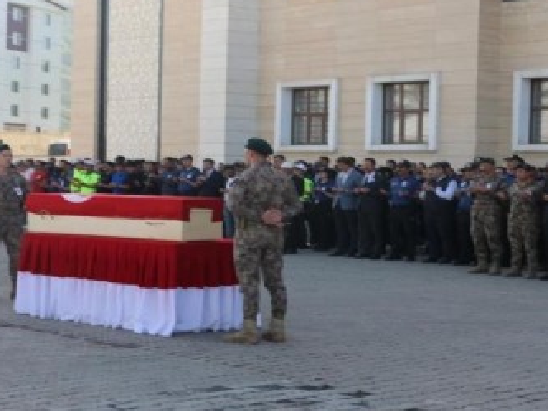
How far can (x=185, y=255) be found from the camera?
11.6 m

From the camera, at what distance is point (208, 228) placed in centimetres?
1180

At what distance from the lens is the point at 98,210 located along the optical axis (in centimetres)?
1243

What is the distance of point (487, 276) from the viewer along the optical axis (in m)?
18.7

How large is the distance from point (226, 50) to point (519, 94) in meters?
7.80

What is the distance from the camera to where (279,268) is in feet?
36.8

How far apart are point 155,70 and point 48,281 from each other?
19.1 meters

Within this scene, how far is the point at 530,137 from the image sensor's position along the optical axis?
24.6 metres

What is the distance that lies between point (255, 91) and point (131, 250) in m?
17.6

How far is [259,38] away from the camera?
1149 inches

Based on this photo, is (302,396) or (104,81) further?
(104,81)

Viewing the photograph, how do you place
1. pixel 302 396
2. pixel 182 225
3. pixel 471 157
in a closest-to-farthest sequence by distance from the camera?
pixel 302 396 → pixel 182 225 → pixel 471 157

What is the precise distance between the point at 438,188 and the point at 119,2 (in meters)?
15.0

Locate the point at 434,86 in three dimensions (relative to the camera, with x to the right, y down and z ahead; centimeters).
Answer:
(347, -257, 2510)

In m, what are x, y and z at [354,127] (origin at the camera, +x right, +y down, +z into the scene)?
(1.86, -1.80, 27.02)

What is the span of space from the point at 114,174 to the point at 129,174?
0.37 meters

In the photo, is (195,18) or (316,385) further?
(195,18)

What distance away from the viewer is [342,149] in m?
27.4

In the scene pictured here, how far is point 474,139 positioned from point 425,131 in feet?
5.66

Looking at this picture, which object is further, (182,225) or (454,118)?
(454,118)

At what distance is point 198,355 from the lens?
1037 cm

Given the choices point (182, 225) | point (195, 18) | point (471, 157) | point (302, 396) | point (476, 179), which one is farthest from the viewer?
point (195, 18)

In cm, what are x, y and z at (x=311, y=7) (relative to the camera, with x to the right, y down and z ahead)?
(89, -476, 2802)
